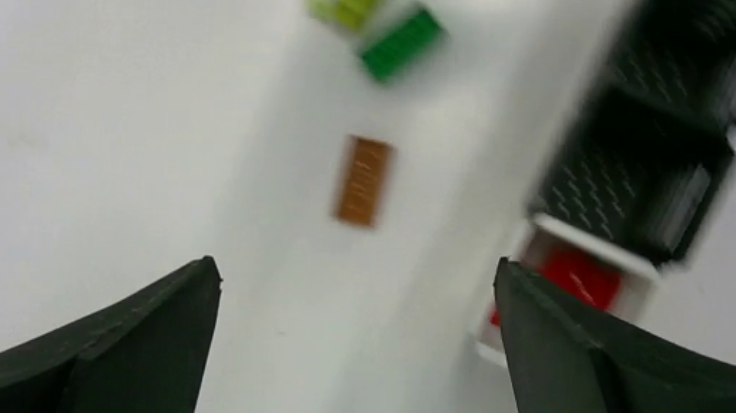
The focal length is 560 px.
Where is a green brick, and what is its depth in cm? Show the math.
Position in the image: (418, 30)
Opposite edges: (368, 71), (433, 18)
Size in the image = sqrt((433 - 368)^2 + (71 - 18)^2) = 84 px
Physical size: about 6.2 cm
Distance from the camera = focal length * physical size / size in the image = 560 * 6.2 / 84 = 41.3 cm
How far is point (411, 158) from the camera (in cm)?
42.2
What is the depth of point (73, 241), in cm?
45.3
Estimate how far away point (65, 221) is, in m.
0.455
